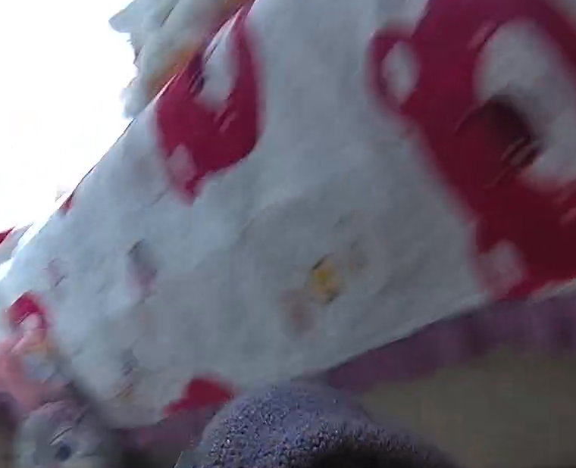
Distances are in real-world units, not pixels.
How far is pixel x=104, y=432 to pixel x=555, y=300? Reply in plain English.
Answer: Going straight from pixel x=104, y=432 to pixel x=555, y=300 covers 840 mm.
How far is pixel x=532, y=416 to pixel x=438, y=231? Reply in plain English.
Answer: Going straight from pixel x=532, y=416 to pixel x=438, y=231 covers 218 mm.
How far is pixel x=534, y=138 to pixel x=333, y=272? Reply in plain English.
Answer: Going straight from pixel x=534, y=138 to pixel x=333, y=272 covers 252 mm.
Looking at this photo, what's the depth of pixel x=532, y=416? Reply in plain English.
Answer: Along the camera's viewing axis, pixel x=532, y=416 is 510 mm out.
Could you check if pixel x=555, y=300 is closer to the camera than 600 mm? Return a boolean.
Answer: True
